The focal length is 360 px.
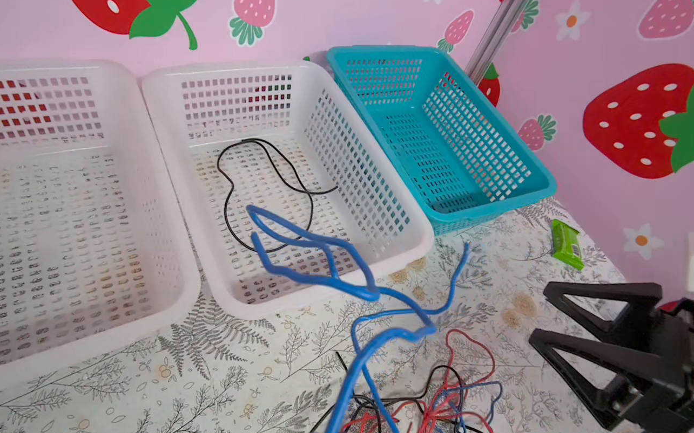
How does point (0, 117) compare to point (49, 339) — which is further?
point (0, 117)

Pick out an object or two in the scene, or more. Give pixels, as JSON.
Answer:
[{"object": "blue cable", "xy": [373, 291]}]

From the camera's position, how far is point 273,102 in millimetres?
565

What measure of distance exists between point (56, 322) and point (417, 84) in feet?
2.21

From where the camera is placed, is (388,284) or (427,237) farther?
(388,284)

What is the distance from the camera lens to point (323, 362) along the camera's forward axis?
41.1 cm

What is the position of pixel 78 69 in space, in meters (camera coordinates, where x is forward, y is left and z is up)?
(0.442, 0.330, 0.168)

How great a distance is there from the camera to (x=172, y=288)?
1.158ft

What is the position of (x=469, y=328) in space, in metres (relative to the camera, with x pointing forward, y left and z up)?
(0.491, -0.164, -0.144)

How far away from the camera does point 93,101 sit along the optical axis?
0.46 m

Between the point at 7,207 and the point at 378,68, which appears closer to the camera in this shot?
the point at 7,207

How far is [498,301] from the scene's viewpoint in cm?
53.2

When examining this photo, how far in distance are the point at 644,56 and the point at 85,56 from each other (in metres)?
0.82

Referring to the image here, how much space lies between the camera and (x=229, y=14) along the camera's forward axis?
1.693 ft

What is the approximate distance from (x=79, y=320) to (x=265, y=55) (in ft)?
1.43

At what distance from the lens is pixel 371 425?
38.2 centimetres

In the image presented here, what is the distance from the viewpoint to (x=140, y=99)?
43.5 centimetres

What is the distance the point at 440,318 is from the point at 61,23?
56.9 centimetres
